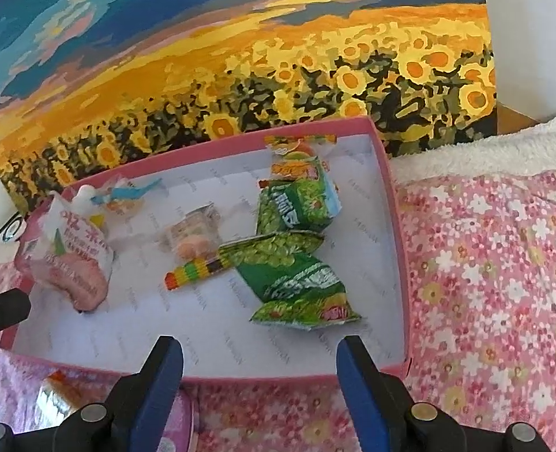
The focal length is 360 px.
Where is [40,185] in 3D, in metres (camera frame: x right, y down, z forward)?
(-0.248, -0.048, 0.312)

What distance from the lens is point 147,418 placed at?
74 mm

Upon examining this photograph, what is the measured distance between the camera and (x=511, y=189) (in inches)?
7.33

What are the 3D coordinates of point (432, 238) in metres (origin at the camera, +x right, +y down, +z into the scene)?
(0.089, 0.006, 0.191)

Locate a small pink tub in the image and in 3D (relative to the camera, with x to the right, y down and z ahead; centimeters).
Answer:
(177, 436), at (-4.9, 10.3, 14.7)

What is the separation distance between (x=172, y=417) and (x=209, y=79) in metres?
0.224

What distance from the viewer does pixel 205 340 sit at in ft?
0.641

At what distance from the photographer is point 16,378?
0.704 ft

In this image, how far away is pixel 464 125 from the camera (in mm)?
242

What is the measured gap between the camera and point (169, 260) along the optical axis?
0.788 feet

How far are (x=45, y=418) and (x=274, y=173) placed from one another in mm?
220

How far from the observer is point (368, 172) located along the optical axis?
239mm

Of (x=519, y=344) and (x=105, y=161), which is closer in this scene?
(x=519, y=344)

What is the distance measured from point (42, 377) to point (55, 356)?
0.069 feet

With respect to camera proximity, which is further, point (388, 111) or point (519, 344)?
point (388, 111)

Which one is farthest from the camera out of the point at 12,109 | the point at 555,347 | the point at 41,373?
the point at 12,109

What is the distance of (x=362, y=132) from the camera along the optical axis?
24.1cm

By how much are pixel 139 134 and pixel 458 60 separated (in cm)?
25.7
